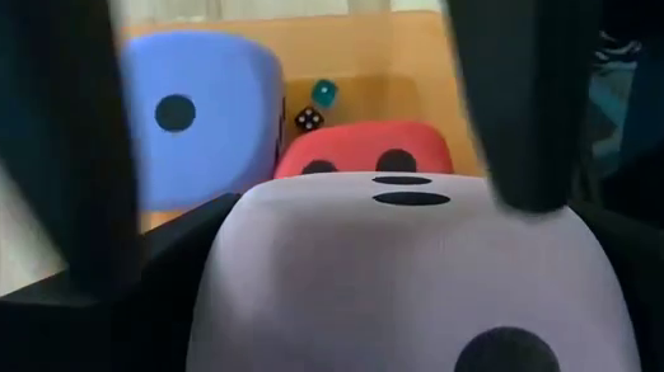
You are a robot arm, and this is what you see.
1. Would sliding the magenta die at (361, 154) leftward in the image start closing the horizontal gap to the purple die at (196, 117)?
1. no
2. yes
2
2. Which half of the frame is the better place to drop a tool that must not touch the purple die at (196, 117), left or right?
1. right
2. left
1
